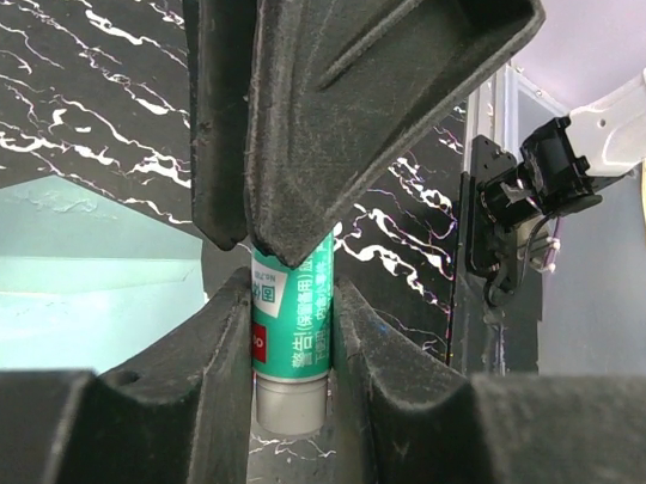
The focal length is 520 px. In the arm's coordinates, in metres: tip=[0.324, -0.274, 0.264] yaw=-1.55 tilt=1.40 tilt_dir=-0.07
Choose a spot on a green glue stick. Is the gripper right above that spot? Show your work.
Green glue stick: pixel (293, 292)
Where the gripper would land: (116, 401)
Error right in the picture ≈ -0.015 m (as if seen from straight overhead; perspective puts the point's pixel right of the landing spot)
Error up in the picture ≈ -0.016 m (as if seen from straight overhead; perspective puts the point's pixel above the landing spot)
Picture right, in the arm's axes = (cos(yaw), sin(yaw)) = (cos(-1.55), sin(-1.55)) = (0.021, -1.000)
Picture up, in the arm's axes = (-sin(yaw), cos(yaw)) = (1.000, 0.021)
Move = error right × picture right + error up × picture up = -0.015 × (0.021, -1.000) + (-0.016) × (1.000, 0.021) = (-0.016, 0.015) m
Target = tip + move = (0.324, -0.274) + (-0.016, 0.015) = (0.308, -0.259) m
Distance to move = √((-0.016)² + 0.015²) = 0.022 m
Lined up (within 0.02 m)? 0.022 ≥ 0.02, so no
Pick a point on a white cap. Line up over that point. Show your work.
White cap: pixel (290, 402)
Where the gripper would land: (116, 401)
Error right in the picture ≈ -0.009 m (as if seen from straight overhead; perspective puts the point's pixel right of the landing spot)
Error up in the picture ≈ -0.037 m
Picture right, in the arm's axes = (cos(yaw), sin(yaw)) = (cos(-1.55), sin(-1.55)) = (0.021, -1.000)
Picture up, in the arm's axes = (-sin(yaw), cos(yaw)) = (1.000, 0.021)
Move = error right × picture right + error up × picture up = -0.009 × (0.021, -1.000) + (-0.037) × (1.000, 0.021) = (-0.037, 0.008) m
Target = tip + move = (0.324, -0.274) + (-0.037, 0.008) = (0.287, -0.266) m
Distance to move = √((-0.037)² + 0.008²) = 0.038 m
Lined up before moving (within 0.02 m)? 0.038 ≥ 0.02, so no
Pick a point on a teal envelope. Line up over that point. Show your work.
Teal envelope: pixel (23, 276)
Where the gripper would land: (116, 401)
Error right in the picture ≈ -0.074 m
Error up in the picture ≈ 0.072 m
Picture right, in the arm's axes = (cos(yaw), sin(yaw)) = (cos(-1.55), sin(-1.55)) = (0.021, -1.000)
Picture up, in the arm's axes = (-sin(yaw), cos(yaw)) = (1.000, 0.021)
Move = error right × picture right + error up × picture up = -0.074 × (0.021, -1.000) + 0.072 × (1.000, 0.021) = (0.070, 0.076) m
Target = tip + move = (0.324, -0.274) + (0.070, 0.076) = (0.394, -0.198) m
Distance to move = √(0.070² + 0.076²) = 0.103 m
Lined up before moving (within 0.02 m)? 0.103 ≥ 0.02, so no
